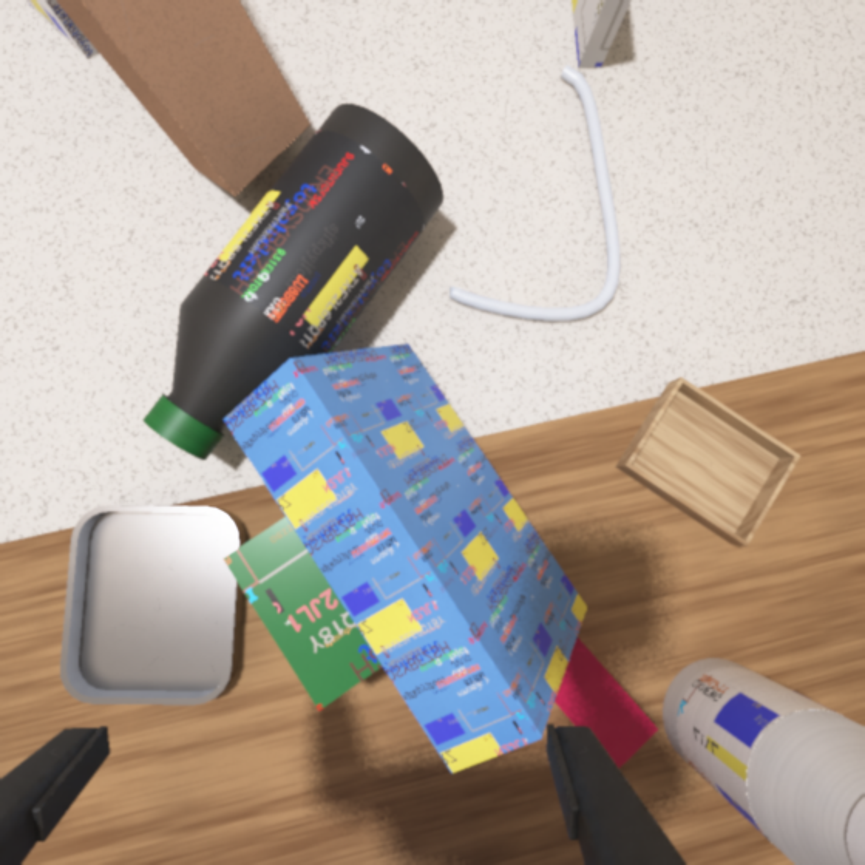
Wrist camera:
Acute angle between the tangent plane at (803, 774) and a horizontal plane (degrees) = 62
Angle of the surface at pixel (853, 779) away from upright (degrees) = 28
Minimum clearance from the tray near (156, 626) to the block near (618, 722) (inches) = 5
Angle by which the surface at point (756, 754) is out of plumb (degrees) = 0
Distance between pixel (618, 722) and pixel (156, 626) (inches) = 8
